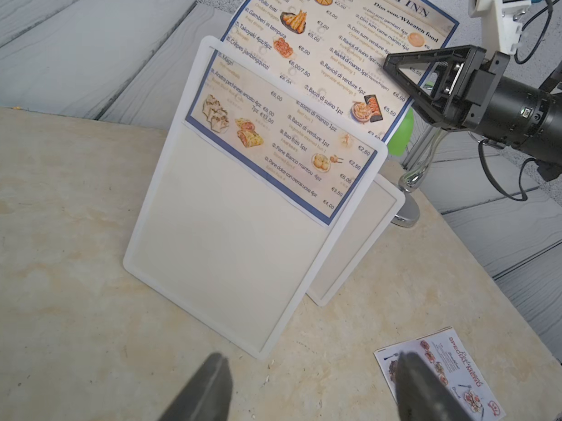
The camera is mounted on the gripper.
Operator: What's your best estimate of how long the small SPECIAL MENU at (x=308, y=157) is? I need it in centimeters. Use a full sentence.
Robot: Taking its longest dimension, the small SPECIAL MENU at (x=308, y=157) measures about 19.2 cm.
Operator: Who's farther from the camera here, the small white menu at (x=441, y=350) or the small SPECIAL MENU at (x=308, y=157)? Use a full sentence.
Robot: Between the small SPECIAL MENU at (x=308, y=157) and the small white menu at (x=441, y=350), the one that lies farther from the camera is the small white menu.
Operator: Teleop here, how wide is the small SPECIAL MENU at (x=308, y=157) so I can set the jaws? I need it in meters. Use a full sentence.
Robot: The width across the small SPECIAL MENU at (x=308, y=157) works out to 0.086 m.
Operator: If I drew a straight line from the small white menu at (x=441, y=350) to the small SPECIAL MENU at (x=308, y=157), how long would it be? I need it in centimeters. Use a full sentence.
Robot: The vector from the small white menu at (x=441, y=350) to the small SPECIAL MENU at (x=308, y=157) has a length of 43.1 cm.
